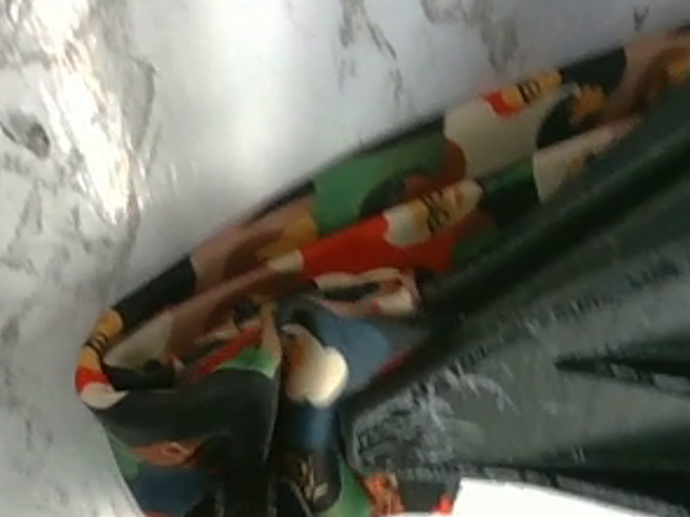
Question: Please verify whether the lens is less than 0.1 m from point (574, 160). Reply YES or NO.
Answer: NO

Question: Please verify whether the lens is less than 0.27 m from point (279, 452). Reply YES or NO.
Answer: YES

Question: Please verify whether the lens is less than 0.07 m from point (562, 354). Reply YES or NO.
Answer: NO

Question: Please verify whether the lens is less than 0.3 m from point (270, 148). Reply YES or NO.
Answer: YES

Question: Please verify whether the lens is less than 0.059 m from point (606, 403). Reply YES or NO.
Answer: NO

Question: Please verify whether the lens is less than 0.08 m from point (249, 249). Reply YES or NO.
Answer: NO

